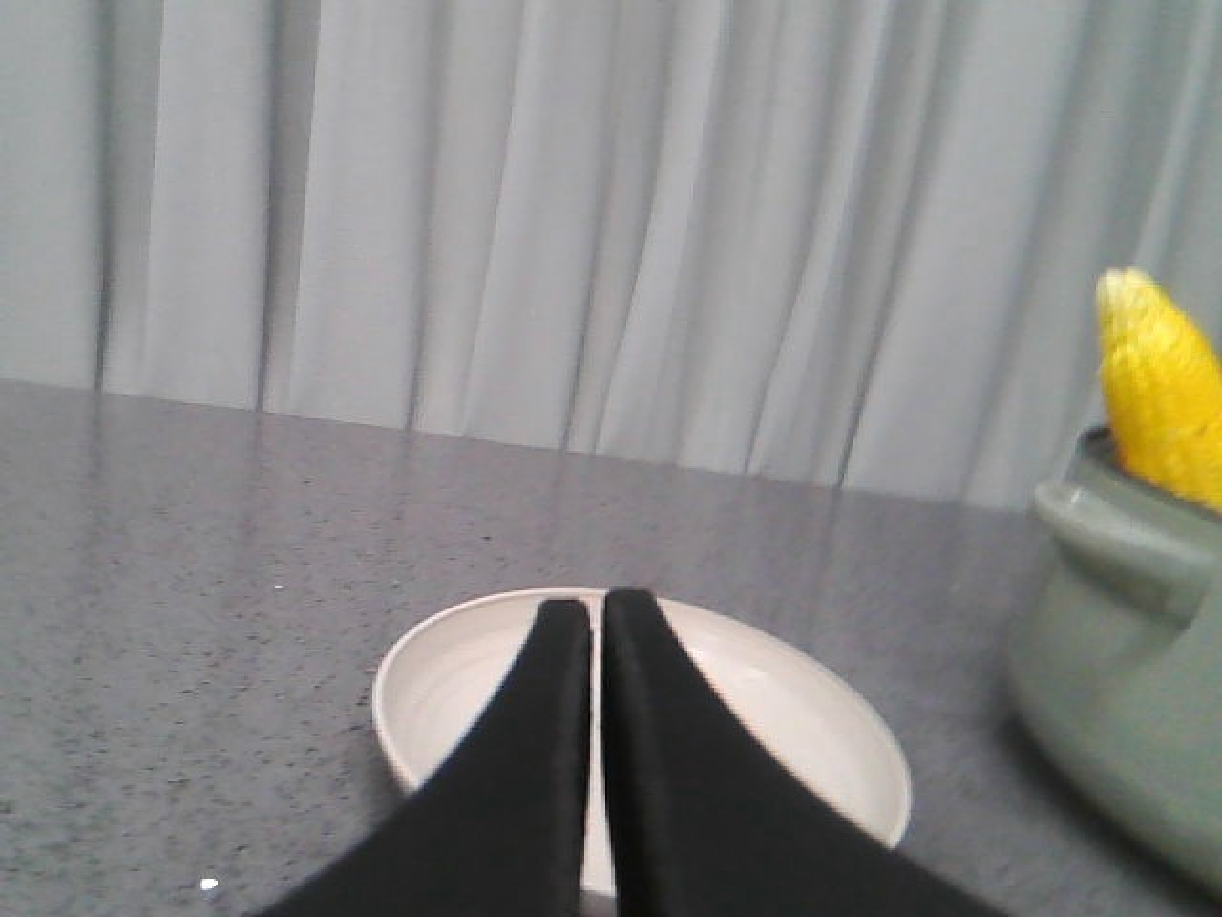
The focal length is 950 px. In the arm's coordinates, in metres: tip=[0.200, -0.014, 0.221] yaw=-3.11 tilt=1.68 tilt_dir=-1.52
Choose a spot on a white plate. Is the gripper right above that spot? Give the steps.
White plate: pixel (443, 669)
Where the gripper would land: below the picture
Gap right in the picture: about -0.033 m
Gap up in the picture: about 0.239 m
Picture right, in the arm's axes = (cos(yaw), sin(yaw)) = (cos(-3.11), sin(-3.11)) = (-1.000, -0.032)
Picture up, in the arm's axes = (-sin(yaw), cos(yaw)) = (0.032, -1.000)
Move = gap right * picture right + gap up * picture up = -0.033 * (-1.000, -0.032) + 0.239 * (0.032, -1.000) = (0.041, -0.238) m
Target = tip + move = (0.200, -0.014) + (0.041, -0.238) = (0.241, -0.252) m
Length of the move = sqrt(0.041^2 + (-0.238)^2) = 0.242 m
Lined up (within 0.02 m)? 0.242 >= 0.02, so no
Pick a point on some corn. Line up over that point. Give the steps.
Corn: pixel (1159, 373)
Where the gripper would land: below the picture
Gap right in the picture: about 0.232 m
Gap up in the picture: about 0.259 m
Picture right, in the arm's axes = (cos(yaw), sin(yaw)) = (cos(-3.11), sin(-3.11)) = (-1.000, -0.032)
Picture up, in the arm's axes = (-sin(yaw), cos(yaw)) = (0.032, -1.000)
Move = gap right * picture right + gap up * picture up = 0.232 * (-1.000, -0.032) + 0.259 * (0.032, -1.000) = (-0.224, -0.266) m
Target = tip + move = (0.200, -0.014) + (-0.224, -0.266) = (-0.024, -0.280) m
Length of the move = sqrt((-0.224)^2 + (-0.266)^2) = 0.348 m
Already lined up (within 0.02 m)? 0.348 >= 0.02, so no
